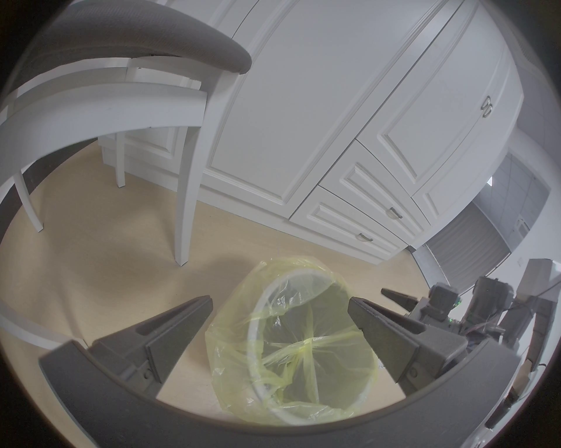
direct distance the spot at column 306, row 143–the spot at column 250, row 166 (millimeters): 173
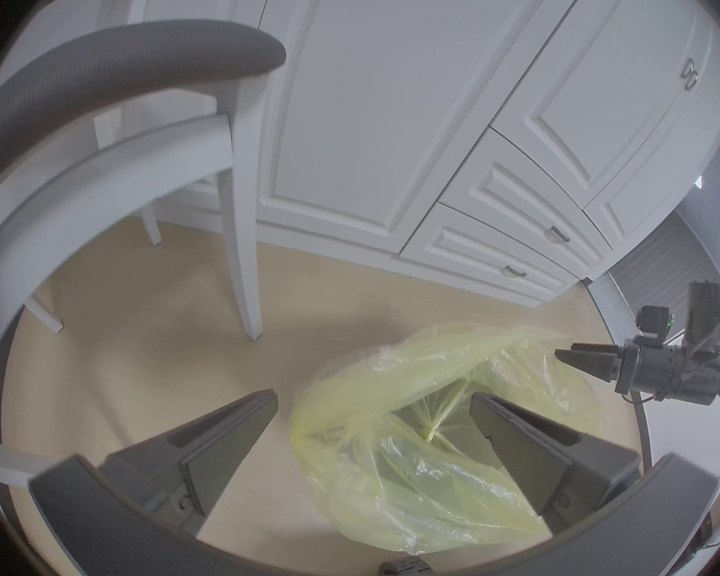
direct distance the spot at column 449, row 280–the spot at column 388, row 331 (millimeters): 293
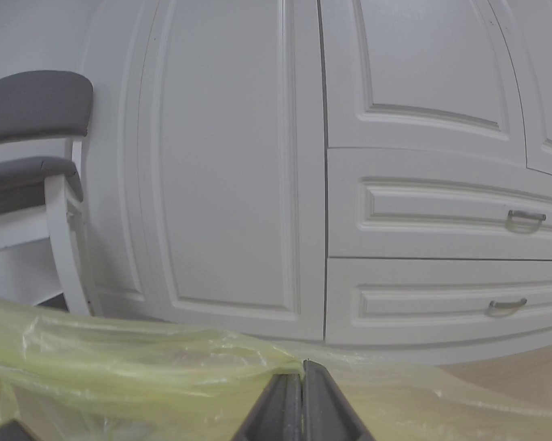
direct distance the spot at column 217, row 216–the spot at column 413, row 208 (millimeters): 342
